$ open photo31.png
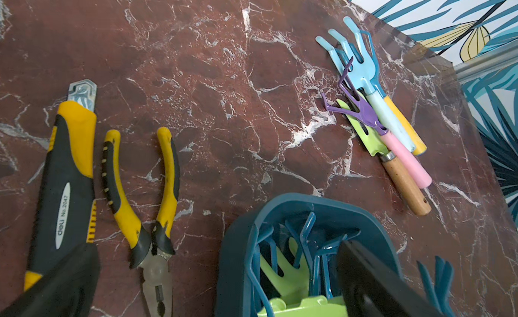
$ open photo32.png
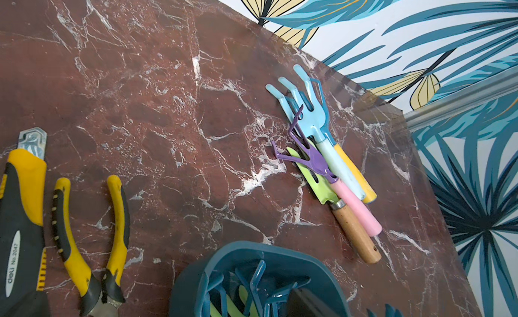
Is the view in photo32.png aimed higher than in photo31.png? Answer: yes
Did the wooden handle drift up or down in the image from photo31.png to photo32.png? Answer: down
